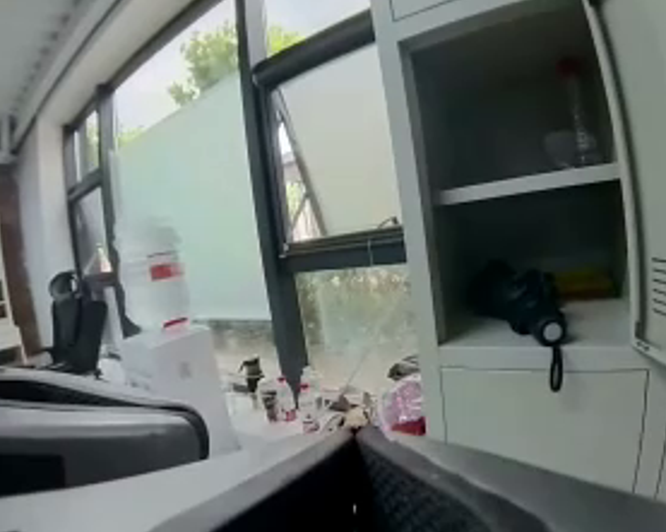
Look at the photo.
**Question:** distance from camera to the spot at (131, 162)?
**Answer:** Roughly 7.6 feet

**Question:** How far back is the spot at (87, 186) relative to the spot at (378, 343), as seen by the camera?
**Answer:** Roughly 4.2 feet

**Question:** What depth does the camera see the spot at (152, 111) at?
**Answer:** Roughly 6.9 feet

**Question:** Which one is less deep in the scene, the spot at (248, 412) or the spot at (395, 523)?
**Answer:** The spot at (395, 523)

**Question:** how far the spot at (248, 412) from the spot at (152, 111)
**Answer:** Roughly 6.2 feet

**Question:** Depth to the spot at (92, 268), please.
**Answer:** Roughly 9.4 feet

**Question:** how far the spot at (131, 162) from the spot at (87, 186)
**Answer:** Roughly 2.4 feet

